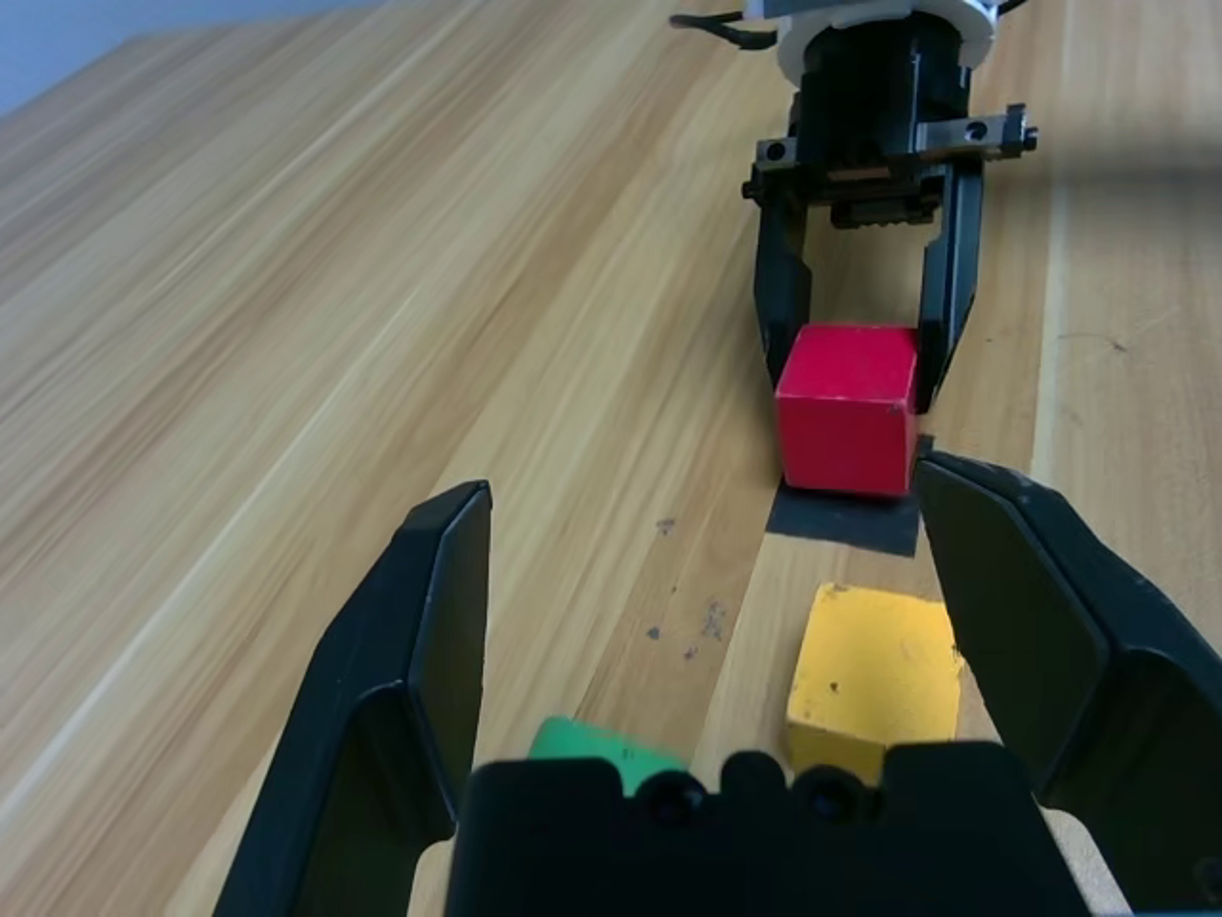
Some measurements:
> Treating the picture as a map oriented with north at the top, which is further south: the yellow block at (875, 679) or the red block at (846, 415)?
the yellow block
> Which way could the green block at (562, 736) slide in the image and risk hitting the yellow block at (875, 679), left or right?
right
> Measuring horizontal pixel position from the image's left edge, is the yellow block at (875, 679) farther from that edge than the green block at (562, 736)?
yes
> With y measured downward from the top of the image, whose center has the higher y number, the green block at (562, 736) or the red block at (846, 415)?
the green block
